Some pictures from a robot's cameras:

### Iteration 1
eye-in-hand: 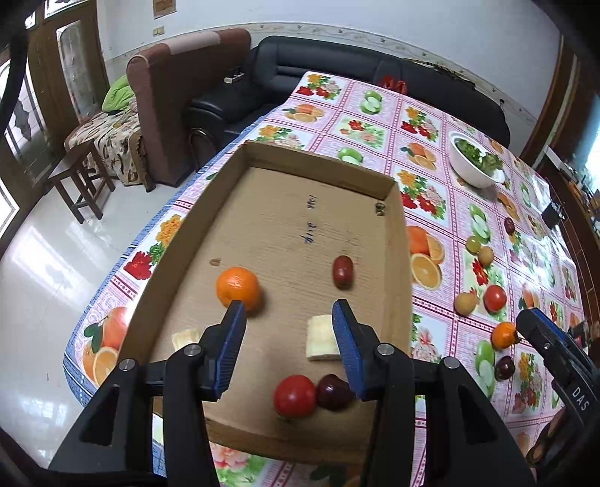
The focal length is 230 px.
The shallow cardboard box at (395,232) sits 233 millimetres from the camera.
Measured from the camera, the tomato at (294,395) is 130 millimetres away.
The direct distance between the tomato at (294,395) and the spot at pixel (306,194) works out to 218 millimetres.
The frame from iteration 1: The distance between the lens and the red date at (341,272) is 201 millimetres.
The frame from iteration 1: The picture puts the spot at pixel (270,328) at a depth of 183 millimetres.

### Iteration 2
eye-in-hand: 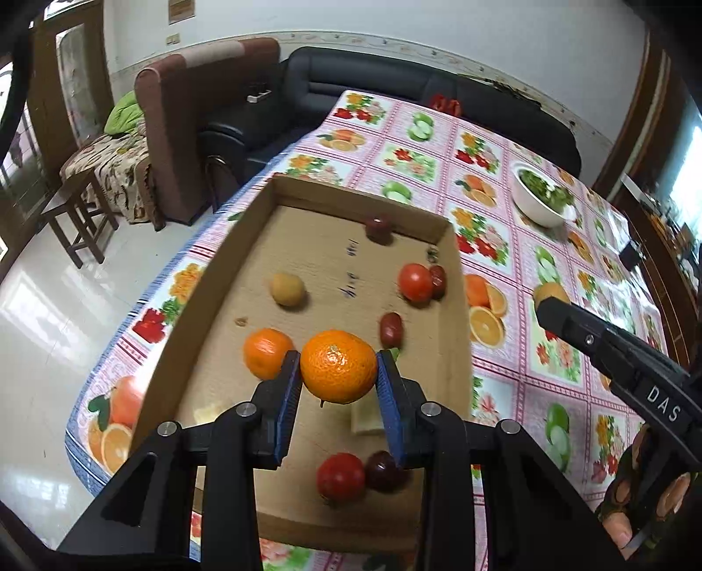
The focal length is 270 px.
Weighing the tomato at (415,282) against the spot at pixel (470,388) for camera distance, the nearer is the spot at pixel (470,388).
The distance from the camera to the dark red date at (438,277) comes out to 242 millimetres.

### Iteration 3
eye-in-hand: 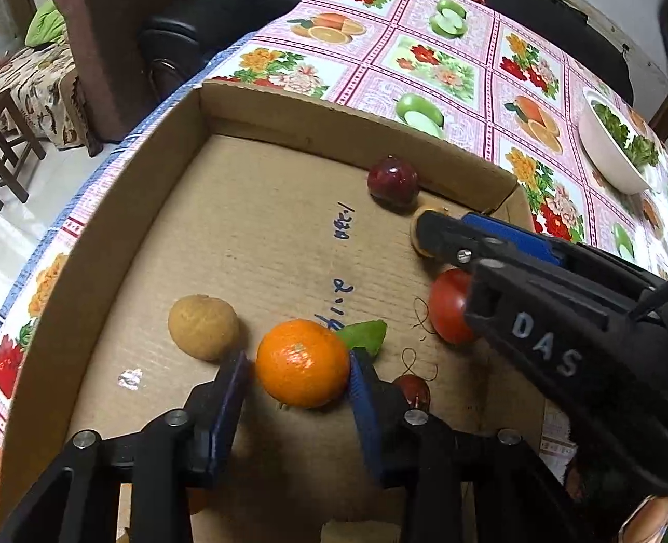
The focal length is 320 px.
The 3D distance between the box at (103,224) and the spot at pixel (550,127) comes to 410 millimetres.
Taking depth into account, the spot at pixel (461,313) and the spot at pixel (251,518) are 123 millimetres apart.
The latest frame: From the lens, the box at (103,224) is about 114 millimetres away.
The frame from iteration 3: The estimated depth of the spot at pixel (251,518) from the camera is 99 millimetres.
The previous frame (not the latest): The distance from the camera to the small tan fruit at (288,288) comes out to 209 millimetres.
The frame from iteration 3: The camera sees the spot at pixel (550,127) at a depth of 274 millimetres.
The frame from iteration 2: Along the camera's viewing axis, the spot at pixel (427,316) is 236 millimetres out.
